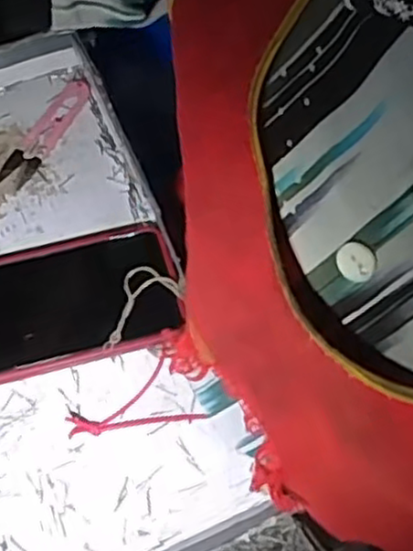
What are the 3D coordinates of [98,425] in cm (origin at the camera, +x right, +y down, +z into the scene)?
(-6.2, 8.4, 40.2)

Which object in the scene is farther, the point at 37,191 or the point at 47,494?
the point at 37,191

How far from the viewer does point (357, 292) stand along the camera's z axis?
225mm

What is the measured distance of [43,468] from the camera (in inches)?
15.45

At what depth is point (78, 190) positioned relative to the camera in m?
0.47

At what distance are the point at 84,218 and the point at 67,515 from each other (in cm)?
18.4

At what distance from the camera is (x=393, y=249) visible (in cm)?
21.4

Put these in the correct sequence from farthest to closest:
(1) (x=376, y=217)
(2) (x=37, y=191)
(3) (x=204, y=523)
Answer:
(2) (x=37, y=191) → (3) (x=204, y=523) → (1) (x=376, y=217)

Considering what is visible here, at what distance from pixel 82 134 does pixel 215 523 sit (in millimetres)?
271

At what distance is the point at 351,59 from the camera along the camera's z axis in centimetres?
21.1

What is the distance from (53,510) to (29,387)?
6.9cm

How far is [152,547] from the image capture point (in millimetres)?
379

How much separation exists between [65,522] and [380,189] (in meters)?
0.27

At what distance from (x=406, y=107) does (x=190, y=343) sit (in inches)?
6.42

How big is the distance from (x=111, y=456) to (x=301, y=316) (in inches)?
8.30

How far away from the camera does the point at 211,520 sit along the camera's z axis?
15.27 inches

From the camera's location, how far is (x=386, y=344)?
22.1 centimetres

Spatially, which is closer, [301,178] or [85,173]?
[301,178]

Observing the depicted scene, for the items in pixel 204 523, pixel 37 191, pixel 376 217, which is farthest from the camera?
pixel 37 191

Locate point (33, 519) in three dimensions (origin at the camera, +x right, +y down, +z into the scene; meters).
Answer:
(-0.093, 0.130, 0.382)

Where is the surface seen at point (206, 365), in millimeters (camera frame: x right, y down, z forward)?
(0, 40, 323)

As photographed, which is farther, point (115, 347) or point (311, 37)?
point (115, 347)

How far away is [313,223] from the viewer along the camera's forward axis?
231 millimetres
